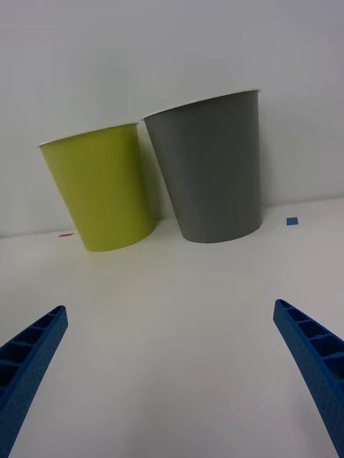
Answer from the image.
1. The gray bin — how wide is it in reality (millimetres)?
162 millimetres.
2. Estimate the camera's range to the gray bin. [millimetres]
435 millimetres.
